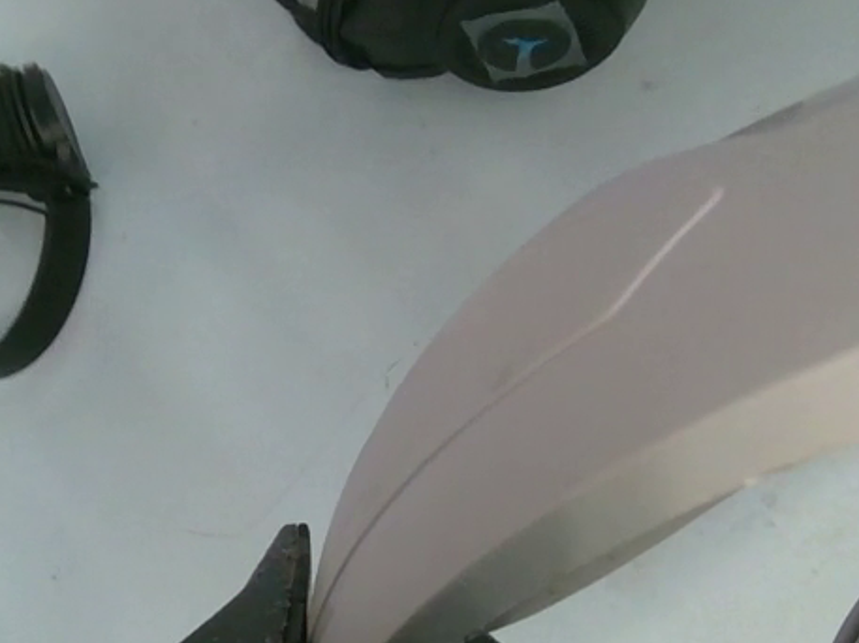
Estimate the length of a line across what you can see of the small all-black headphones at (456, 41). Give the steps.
Physical size ~ 13.5 cm
Edges: (318, 41), (619, 41)
Size in the image = 619 - 318 = 301 px
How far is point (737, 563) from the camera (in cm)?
34.3
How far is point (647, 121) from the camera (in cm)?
36.3
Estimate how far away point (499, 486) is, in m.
0.07
